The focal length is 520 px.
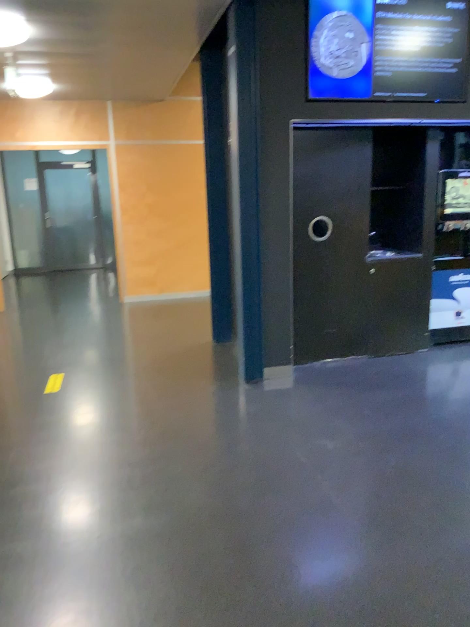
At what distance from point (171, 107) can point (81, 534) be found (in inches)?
157

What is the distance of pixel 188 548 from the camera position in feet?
6.92

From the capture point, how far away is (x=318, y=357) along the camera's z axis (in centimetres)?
433

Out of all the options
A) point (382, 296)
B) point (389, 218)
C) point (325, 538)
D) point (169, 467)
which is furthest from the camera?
point (389, 218)

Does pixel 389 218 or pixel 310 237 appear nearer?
pixel 310 237

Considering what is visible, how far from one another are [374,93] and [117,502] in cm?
321

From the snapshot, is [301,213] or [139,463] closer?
[139,463]

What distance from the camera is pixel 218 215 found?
3.78 meters

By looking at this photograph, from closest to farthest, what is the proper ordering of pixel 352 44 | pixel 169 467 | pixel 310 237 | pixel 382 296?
pixel 169 467 < pixel 352 44 < pixel 310 237 < pixel 382 296

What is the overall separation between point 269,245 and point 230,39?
1.38 meters

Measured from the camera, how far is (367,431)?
10.1 ft

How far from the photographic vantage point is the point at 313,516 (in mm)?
2281

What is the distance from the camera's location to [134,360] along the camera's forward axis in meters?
4.58

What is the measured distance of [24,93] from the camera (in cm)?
458

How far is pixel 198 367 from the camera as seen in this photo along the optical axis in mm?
4410

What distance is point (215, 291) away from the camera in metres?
3.84

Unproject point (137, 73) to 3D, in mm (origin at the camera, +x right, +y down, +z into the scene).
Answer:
(-869, -2091, 4664)

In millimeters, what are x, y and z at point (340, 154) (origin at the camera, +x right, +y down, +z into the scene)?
(812, -1162, 3969)

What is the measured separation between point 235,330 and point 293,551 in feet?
6.37

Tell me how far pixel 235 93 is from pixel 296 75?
46 cm

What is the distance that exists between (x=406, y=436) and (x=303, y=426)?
23.6 inches

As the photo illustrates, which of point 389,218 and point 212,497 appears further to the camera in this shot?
point 389,218

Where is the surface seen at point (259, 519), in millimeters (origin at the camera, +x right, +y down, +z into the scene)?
(112, 932, 2279)
